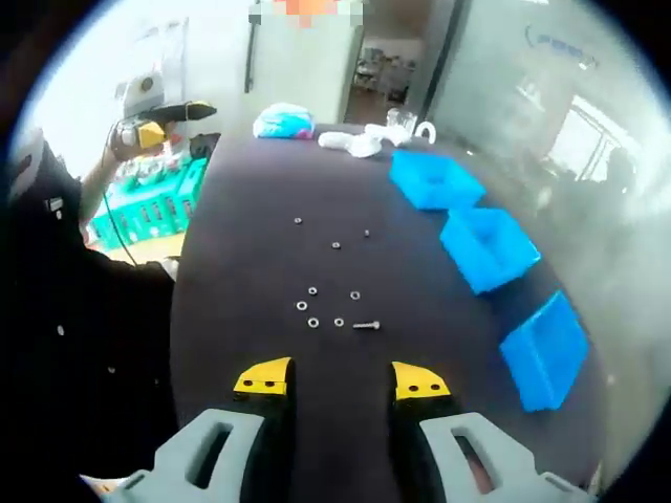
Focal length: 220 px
Of pixel [468, 389] and pixel [308, 203], the one with the larger depth is pixel [308, 203].
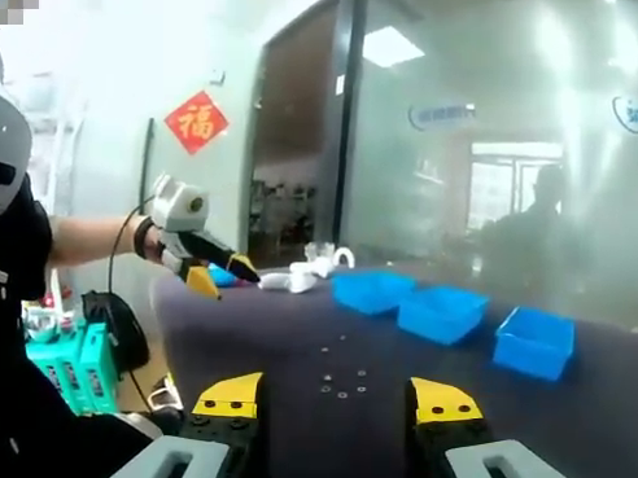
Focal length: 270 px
Of pixel [350, 182] and pixel [311, 58], the one with the larger depth is pixel [311, 58].
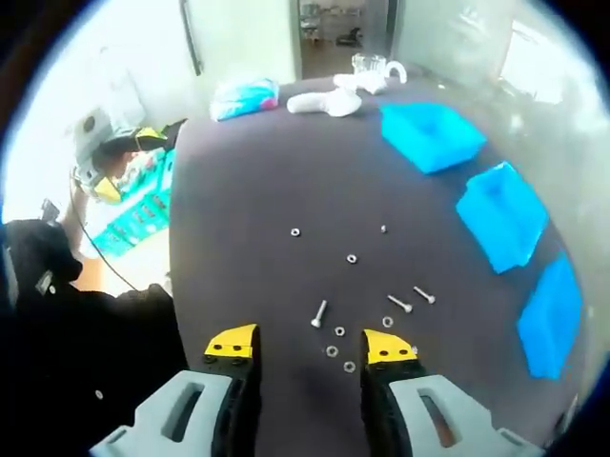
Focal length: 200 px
Of pixel [412, 301] and pixel [386, 388], the one with the larger depth is pixel [412, 301].
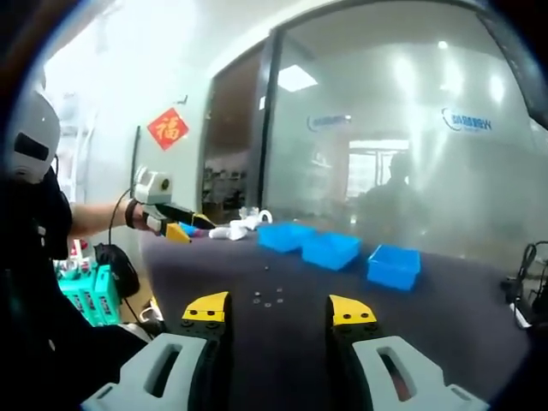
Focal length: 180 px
Of pixel [135, 134] and pixel [153, 174], the one with the larger depth is pixel [135, 134].
